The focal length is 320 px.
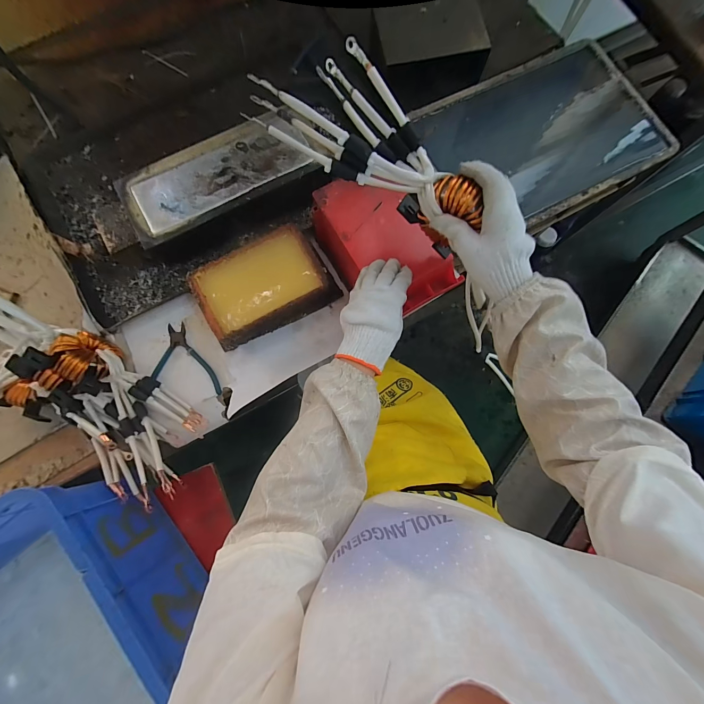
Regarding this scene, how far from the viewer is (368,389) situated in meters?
0.37

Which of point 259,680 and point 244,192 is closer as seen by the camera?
point 259,680

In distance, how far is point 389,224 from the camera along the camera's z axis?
491 millimetres

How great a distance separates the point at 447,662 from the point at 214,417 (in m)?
0.47

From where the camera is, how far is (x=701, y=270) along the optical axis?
1420mm

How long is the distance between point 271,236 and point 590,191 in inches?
22.70

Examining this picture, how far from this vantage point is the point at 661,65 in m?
1.56

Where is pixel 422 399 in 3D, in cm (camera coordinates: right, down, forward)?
(12.4, 8.3, 55.5)

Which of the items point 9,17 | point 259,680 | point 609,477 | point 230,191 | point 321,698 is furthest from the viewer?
point 9,17

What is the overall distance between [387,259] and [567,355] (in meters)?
0.27

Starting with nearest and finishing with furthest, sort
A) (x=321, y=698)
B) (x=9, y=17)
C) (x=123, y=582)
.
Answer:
(x=321, y=698) → (x=123, y=582) → (x=9, y=17)

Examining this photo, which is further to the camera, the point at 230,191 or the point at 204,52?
the point at 204,52

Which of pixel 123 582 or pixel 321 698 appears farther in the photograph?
pixel 123 582

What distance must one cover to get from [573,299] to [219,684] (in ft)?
1.38

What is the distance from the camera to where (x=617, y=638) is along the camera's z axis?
0.595 feet

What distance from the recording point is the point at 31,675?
1.747 ft

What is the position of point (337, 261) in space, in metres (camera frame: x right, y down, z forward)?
(-0.026, -0.166, 0.579)

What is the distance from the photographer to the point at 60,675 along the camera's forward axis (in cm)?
53.1

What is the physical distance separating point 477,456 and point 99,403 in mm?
631

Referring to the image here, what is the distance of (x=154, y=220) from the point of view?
1.714ft

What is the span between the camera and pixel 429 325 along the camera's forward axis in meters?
1.40

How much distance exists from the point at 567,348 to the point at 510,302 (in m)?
0.07

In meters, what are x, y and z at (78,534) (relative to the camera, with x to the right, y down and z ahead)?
(-0.359, 0.240, 0.416)
